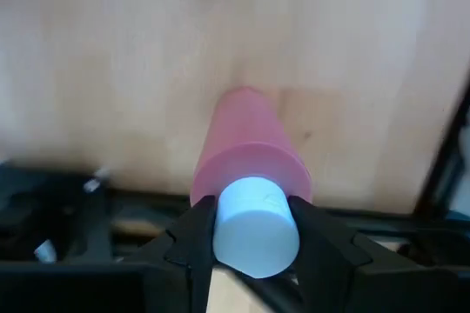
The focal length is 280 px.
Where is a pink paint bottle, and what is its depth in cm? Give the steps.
Position in the image: (251, 169)
Edge pixels: (196, 168), (311, 197)
Size in pixels = sqrt((311 - 196)**2 + (197 - 168)**2) = 119 px
Real size ~ 4.5 cm
Depth = focal length * real size / size in pixels = 280 * 4.5 / 119 = 10.6 cm
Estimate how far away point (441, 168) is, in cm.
24.1
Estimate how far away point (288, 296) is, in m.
0.176
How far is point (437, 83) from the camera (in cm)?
21.5
